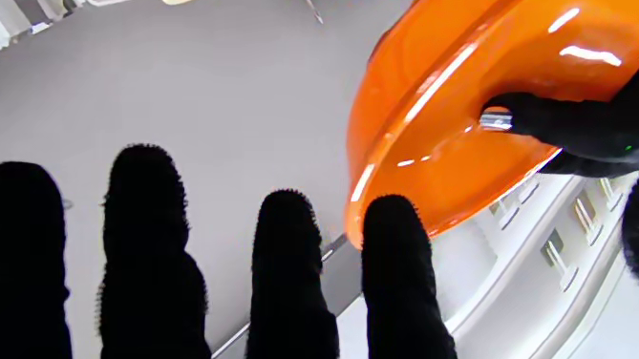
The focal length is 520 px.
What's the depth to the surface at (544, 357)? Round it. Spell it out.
sixty-nine centimetres

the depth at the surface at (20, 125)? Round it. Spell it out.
thirty-seven centimetres

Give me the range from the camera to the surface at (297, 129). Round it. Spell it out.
forty-eight centimetres

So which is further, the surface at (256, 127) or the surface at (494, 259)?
the surface at (494, 259)

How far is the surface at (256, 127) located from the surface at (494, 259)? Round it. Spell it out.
thirty-four centimetres

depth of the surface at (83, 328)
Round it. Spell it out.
thirty-eight centimetres

